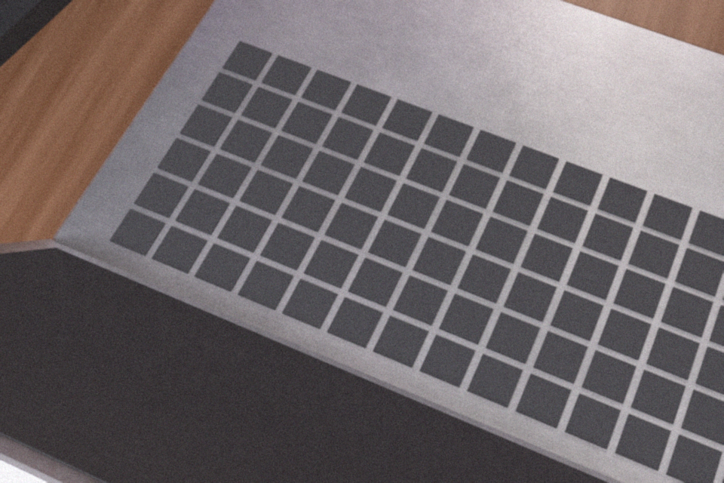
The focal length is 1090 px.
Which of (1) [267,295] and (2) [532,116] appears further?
(2) [532,116]

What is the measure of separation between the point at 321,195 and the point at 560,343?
0.11 meters

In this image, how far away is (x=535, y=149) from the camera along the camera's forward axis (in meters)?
0.46

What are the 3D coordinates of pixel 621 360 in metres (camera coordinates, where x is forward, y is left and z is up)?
(0.410, -0.097, -0.045)

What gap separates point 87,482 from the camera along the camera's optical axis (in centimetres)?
23.2

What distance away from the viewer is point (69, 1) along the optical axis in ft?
1.67

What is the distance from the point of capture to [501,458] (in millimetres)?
360

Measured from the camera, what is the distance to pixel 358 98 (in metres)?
0.47

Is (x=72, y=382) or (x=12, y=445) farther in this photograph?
(x=72, y=382)

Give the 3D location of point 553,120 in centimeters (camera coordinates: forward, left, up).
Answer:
(46.3, -8.1, 5.1)

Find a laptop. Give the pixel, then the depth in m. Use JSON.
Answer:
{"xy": [386, 259], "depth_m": 0.430}

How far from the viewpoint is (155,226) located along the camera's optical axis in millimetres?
435

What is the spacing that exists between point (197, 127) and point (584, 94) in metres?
0.17

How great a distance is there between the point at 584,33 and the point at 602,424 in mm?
183

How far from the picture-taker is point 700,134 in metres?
0.46

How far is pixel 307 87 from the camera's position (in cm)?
47.0

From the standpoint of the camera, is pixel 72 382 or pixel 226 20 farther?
pixel 226 20

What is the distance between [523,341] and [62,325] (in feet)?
0.57
